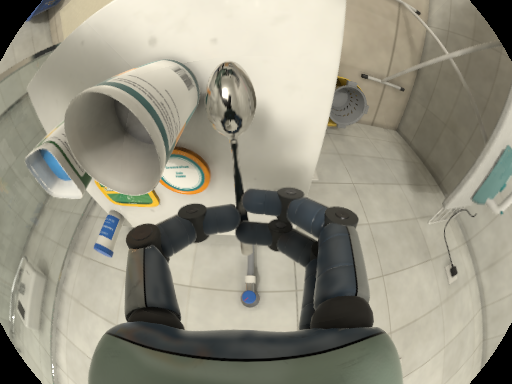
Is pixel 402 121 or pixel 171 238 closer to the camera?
pixel 171 238

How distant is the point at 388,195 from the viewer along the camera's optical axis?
614 millimetres

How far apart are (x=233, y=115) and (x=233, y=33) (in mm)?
133

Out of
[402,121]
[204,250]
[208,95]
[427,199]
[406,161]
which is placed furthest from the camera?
[402,121]

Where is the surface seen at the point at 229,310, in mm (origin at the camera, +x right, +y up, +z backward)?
(-71, -315, -382)

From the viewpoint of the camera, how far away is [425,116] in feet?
2.221

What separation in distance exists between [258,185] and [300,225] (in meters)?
0.224

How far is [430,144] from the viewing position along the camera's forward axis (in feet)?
2.241

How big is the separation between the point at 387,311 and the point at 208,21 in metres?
0.738

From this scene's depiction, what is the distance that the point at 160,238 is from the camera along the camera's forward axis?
7.6 centimetres

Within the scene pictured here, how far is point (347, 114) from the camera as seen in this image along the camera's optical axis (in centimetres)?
78.2

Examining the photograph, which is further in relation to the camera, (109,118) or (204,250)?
(204,250)

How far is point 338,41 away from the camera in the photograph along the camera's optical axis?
0.123m

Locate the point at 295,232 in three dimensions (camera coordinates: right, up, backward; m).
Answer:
(0.024, -0.025, -0.101)

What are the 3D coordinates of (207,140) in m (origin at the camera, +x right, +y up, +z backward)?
(-0.070, 0.074, -0.236)

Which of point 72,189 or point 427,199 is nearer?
point 72,189

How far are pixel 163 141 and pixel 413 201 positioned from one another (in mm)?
952

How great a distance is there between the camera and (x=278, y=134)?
0.748 ft

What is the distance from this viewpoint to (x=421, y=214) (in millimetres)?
536

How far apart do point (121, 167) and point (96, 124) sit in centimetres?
5.6

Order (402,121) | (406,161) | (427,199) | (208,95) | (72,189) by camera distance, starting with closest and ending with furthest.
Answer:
(208,95), (72,189), (427,199), (406,161), (402,121)

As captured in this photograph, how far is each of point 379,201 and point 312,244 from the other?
2.297 feet

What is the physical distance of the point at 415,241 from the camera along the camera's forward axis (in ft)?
1.516
